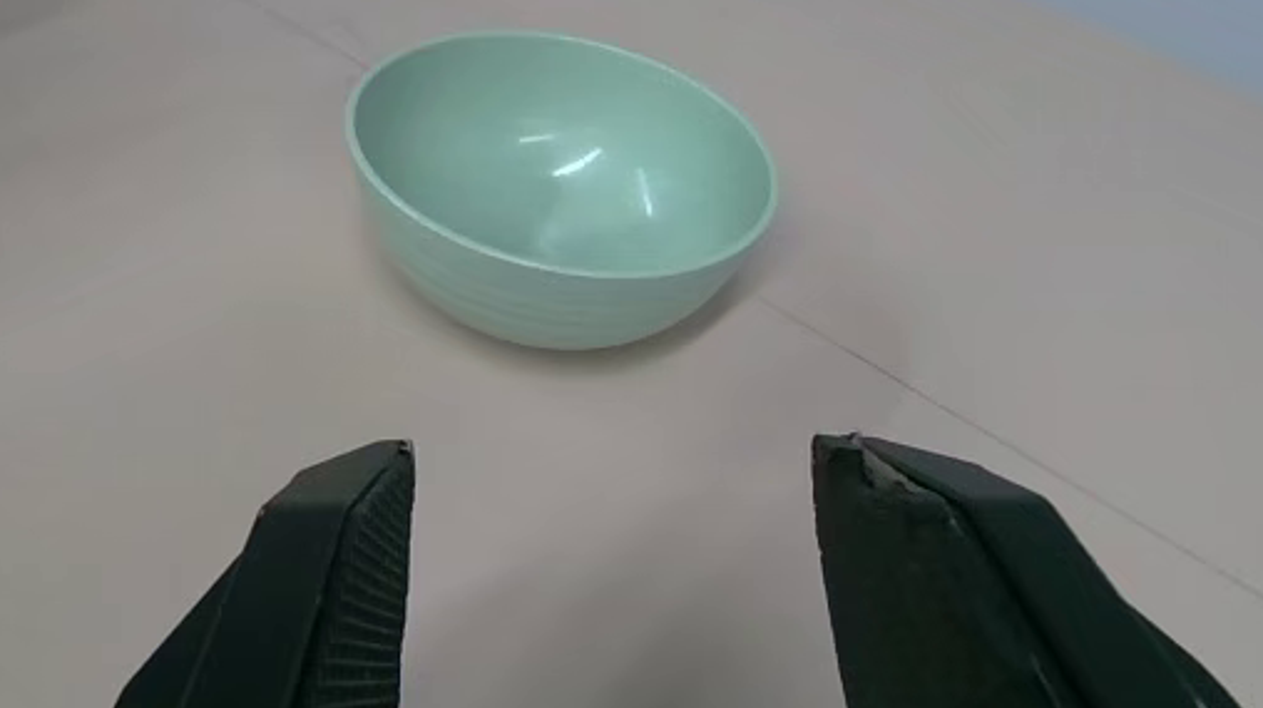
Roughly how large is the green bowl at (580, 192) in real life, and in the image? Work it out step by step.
Real span: about 12.5 cm
Opposite edges: (364, 192), (776, 192)
Apparent span = 776 - 364 = 412 px
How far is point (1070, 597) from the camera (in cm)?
6.4
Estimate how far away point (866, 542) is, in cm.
8.6
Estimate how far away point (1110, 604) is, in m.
0.063
